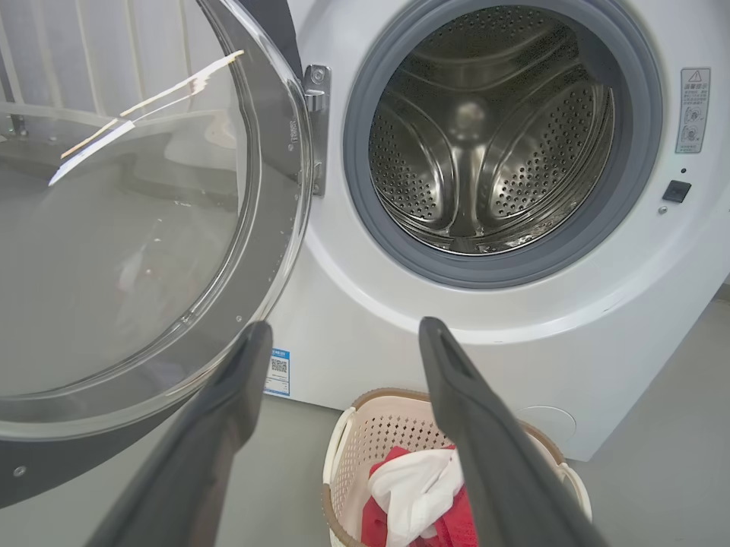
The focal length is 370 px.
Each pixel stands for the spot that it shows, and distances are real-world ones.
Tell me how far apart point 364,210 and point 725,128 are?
384 millimetres

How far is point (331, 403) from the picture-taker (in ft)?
2.089

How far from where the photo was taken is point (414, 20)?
377 mm

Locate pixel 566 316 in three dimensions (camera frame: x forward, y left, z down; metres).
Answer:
(0.493, -0.271, 0.058)

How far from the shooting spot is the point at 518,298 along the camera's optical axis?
50.2 cm

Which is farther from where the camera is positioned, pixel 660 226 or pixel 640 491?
pixel 640 491

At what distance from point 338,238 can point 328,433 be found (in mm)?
336

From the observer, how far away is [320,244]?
0.521m

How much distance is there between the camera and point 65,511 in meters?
0.440

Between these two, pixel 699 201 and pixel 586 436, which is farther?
pixel 586 436

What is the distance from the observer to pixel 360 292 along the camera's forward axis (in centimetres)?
55.3

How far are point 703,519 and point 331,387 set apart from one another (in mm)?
680

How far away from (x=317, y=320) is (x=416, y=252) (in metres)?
0.180

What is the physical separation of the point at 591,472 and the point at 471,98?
2.351 feet

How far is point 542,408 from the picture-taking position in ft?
1.831

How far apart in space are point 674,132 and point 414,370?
44.0 centimetres

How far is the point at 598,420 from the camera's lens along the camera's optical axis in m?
0.539

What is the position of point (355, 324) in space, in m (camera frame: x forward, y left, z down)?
(0.556, 0.013, 0.077)

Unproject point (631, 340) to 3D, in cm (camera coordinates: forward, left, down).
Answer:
(47.0, -34.5, 8.7)

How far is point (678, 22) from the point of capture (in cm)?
32.7

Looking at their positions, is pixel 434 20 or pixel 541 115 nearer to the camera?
pixel 434 20
